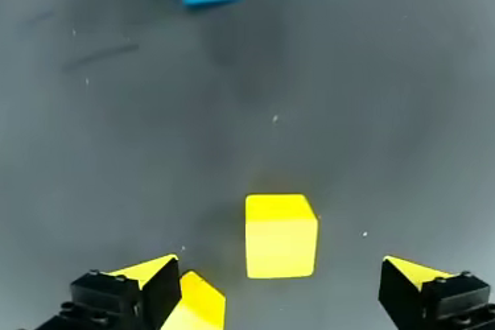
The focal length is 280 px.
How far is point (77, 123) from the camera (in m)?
0.120
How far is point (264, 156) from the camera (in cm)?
13.6
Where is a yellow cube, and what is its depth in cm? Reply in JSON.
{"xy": [283, 225], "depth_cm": 11.3}
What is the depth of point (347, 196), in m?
0.147
